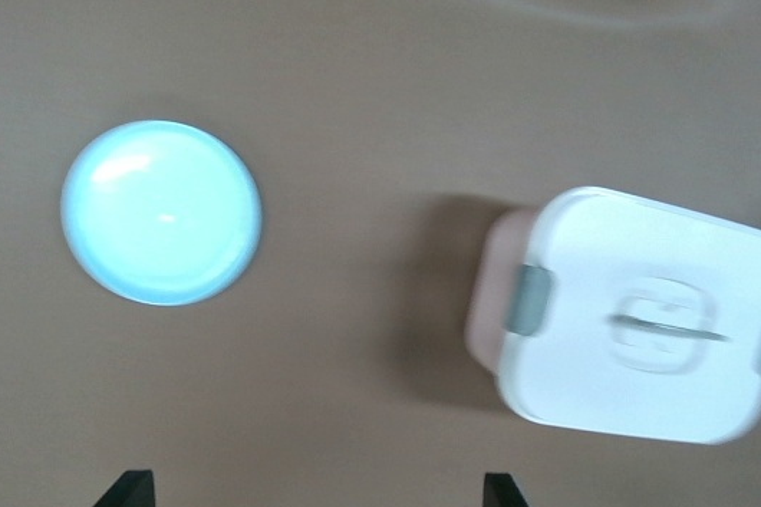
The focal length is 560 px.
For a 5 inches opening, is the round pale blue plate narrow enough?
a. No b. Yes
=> a
